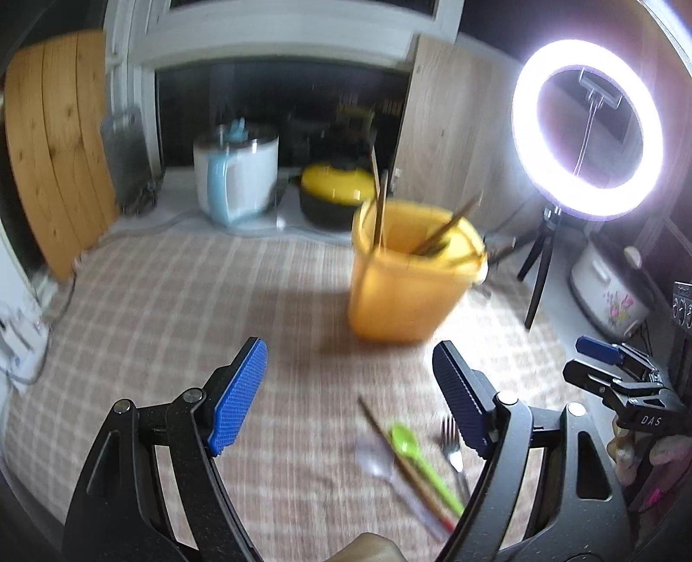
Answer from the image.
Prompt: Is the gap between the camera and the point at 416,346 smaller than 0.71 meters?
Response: yes

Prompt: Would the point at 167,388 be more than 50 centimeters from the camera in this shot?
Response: no

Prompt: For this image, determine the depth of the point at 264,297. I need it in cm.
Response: 35.1

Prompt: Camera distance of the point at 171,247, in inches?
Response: 15.3

